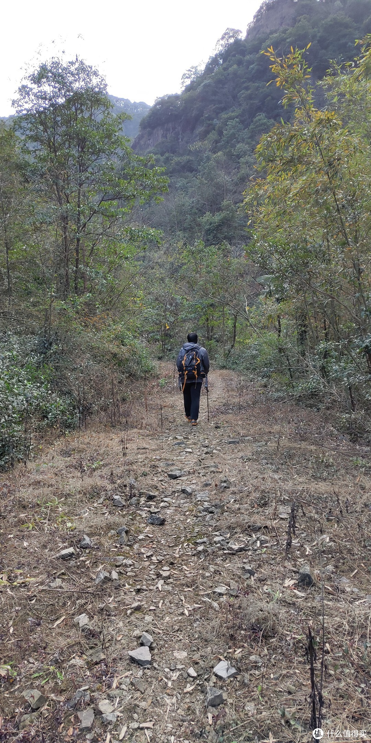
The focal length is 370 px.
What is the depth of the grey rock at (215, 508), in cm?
384.4
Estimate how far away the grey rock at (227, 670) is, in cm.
202.7
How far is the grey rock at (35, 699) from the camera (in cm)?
189.1
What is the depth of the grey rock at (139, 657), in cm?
216.4
